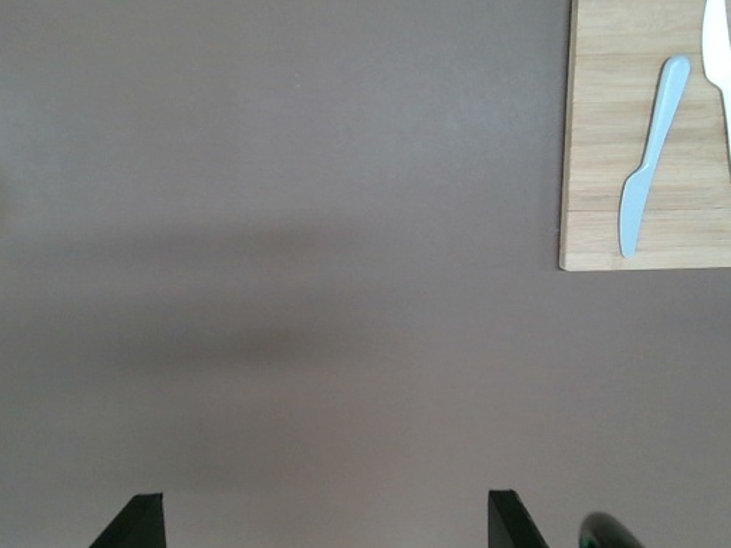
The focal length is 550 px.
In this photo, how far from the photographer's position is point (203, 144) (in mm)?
503

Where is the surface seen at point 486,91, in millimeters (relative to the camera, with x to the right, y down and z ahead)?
(107, -161, 494)

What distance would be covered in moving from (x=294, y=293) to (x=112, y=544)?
0.412 metres

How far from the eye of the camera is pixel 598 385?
21.47 inches

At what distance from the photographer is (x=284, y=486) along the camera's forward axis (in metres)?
0.567

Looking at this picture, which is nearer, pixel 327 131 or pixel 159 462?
pixel 327 131

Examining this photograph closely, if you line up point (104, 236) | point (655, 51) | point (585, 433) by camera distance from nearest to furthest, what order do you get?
1. point (655, 51)
2. point (104, 236)
3. point (585, 433)

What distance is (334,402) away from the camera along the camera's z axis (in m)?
0.549

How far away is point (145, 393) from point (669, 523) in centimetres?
56.9

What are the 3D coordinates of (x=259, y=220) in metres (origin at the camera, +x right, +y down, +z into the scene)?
(-0.099, -0.049, 0.516)

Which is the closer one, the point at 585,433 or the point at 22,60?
the point at 22,60

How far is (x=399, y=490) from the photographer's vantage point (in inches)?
22.35

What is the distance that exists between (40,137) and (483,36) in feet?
1.335

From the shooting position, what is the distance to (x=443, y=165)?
506 mm

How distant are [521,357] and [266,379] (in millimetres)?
255

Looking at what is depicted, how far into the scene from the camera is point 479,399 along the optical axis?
0.548 m

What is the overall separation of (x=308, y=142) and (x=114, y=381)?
0.306m

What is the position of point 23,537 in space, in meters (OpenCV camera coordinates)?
(-0.374, 0.288, 0.579)

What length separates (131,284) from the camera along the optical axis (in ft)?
1.728

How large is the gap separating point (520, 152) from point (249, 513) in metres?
0.457

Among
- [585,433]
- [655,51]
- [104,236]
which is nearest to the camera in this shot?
[655,51]

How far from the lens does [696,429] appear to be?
554mm

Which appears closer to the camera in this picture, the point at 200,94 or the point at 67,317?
the point at 200,94
